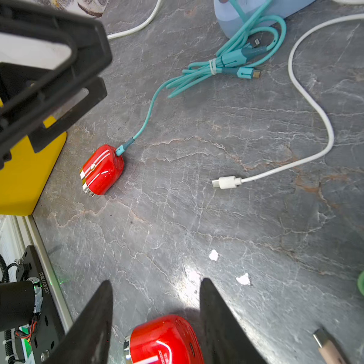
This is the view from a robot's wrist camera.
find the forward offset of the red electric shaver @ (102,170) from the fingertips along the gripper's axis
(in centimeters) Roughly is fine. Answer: 19
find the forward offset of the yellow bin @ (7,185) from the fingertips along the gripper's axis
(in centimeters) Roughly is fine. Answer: 29
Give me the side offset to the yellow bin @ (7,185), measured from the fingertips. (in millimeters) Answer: left by 287
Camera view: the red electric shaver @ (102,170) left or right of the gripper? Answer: left
